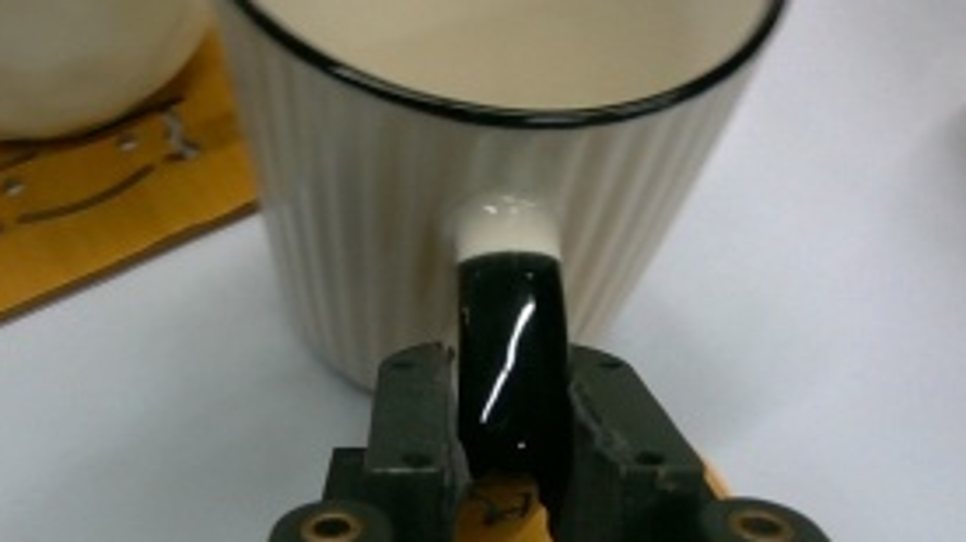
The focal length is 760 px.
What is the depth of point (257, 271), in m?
0.19
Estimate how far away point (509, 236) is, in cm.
9.4
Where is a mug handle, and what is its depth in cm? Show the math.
Location: (512, 302)
Edges: (511, 197), (516, 473)
Apparent size = sqrt((516 - 511)^2 + (473 - 197)^2) = 276 px
True size: about 3.4 cm
Depth = focal length * true size / apparent size = 760 * 3.4 / 276 = 9.4 cm
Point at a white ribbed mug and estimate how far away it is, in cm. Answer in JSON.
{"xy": [477, 71], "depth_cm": 15.6}
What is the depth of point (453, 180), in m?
0.09
